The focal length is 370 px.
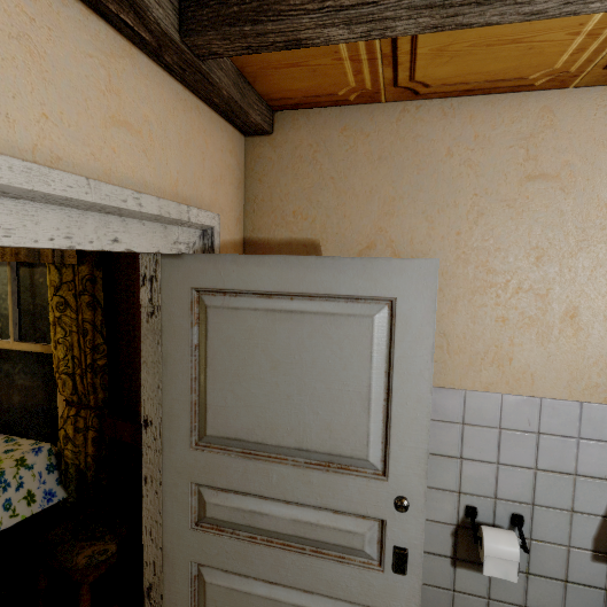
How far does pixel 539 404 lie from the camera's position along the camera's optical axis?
1817mm

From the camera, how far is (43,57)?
90 centimetres

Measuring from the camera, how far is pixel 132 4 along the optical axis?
996mm

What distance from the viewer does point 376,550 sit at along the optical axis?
57.6 inches

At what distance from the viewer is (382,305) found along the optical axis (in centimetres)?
135

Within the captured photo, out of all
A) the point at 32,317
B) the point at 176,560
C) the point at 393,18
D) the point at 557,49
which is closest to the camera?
the point at 393,18

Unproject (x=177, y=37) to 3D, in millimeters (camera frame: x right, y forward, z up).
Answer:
(-404, 1152, 856)

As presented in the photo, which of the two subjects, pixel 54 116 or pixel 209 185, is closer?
pixel 54 116

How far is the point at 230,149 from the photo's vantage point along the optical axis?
1.90 meters

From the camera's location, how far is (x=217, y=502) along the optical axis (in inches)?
63.3

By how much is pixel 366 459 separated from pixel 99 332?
177 cm

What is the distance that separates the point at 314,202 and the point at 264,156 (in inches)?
15.6

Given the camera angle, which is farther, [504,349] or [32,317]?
[32,317]

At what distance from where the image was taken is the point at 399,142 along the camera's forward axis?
185 centimetres

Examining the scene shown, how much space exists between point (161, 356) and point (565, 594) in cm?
231

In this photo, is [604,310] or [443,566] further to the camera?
[443,566]

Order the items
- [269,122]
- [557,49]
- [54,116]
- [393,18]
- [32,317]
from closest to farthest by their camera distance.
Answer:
1. [54,116]
2. [393,18]
3. [557,49]
4. [269,122]
5. [32,317]

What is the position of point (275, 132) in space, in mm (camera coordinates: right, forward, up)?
(-151, 2007, 952)

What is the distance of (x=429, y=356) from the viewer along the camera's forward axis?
4.31ft

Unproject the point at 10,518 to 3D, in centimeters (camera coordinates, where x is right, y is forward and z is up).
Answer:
(-162, 210, -118)

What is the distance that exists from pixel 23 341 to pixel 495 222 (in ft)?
10.4

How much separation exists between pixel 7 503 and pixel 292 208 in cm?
227

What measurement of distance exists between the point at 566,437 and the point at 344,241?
4.79 feet
